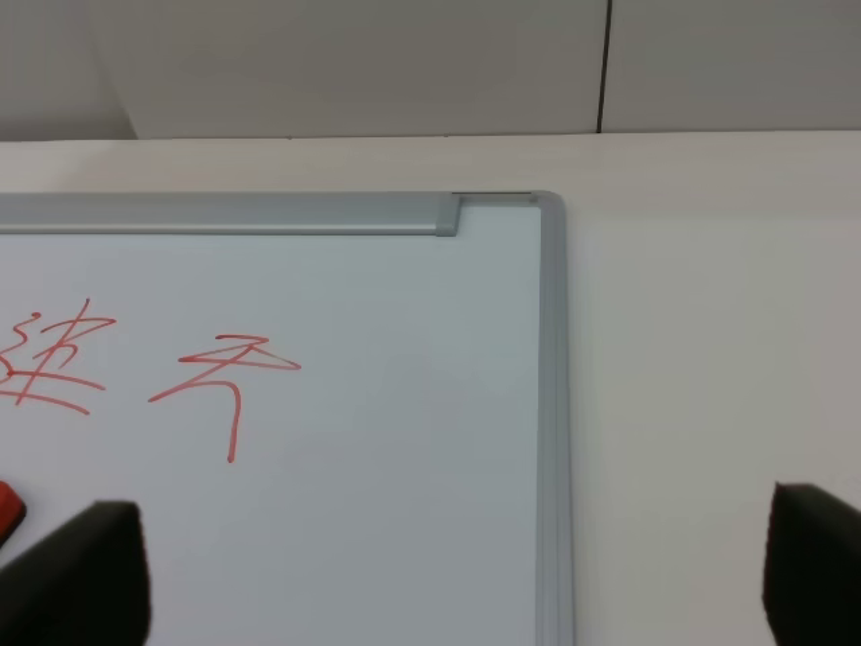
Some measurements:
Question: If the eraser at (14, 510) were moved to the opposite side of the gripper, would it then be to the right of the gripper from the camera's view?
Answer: yes

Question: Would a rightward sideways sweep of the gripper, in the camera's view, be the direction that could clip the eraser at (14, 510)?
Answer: no

